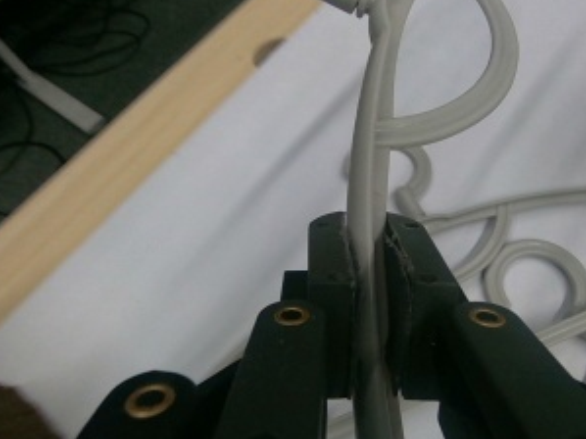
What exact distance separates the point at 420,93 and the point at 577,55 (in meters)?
0.138

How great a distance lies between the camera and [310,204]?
327mm

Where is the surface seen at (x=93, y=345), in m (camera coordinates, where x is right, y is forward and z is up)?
(-0.140, 0.310, -0.089)

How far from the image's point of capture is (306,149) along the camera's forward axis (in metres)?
0.352

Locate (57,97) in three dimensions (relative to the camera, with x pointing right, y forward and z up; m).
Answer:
(-0.750, 1.420, 0.393)

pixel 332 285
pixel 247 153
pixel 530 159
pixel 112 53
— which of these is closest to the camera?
pixel 332 285

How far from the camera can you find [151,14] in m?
1.569

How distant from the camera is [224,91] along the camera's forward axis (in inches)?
16.76

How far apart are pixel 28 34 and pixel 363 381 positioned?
1.967 meters

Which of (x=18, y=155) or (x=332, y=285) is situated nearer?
(x=332, y=285)

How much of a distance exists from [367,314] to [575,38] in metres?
0.397

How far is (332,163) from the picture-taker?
0.341m

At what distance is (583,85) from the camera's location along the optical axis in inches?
12.99

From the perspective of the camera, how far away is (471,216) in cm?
29.7

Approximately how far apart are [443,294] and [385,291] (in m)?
0.018

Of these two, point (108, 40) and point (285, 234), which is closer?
point (285, 234)

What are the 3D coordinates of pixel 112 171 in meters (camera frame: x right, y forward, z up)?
(-0.164, 0.403, 0.044)

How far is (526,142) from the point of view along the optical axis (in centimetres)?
31.7

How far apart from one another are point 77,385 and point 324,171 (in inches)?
9.13

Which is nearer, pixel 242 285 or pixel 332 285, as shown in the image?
pixel 332 285

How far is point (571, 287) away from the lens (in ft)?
0.854

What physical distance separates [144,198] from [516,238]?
28.9 centimetres

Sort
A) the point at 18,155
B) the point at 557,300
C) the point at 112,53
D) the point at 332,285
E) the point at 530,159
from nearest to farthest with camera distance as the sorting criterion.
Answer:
1. the point at 332,285
2. the point at 557,300
3. the point at 530,159
4. the point at 18,155
5. the point at 112,53
